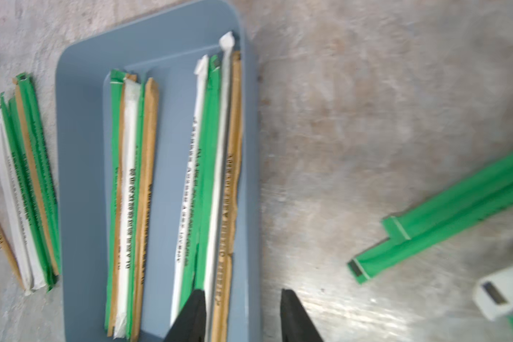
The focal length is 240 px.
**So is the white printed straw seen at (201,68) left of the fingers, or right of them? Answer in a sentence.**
The side of the gripper that the white printed straw seen at (201,68) is on is the left.

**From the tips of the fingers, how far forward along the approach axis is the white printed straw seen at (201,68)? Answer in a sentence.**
The fingertips would come level with the white printed straw seen at (201,68) after a forward move of 141 mm.

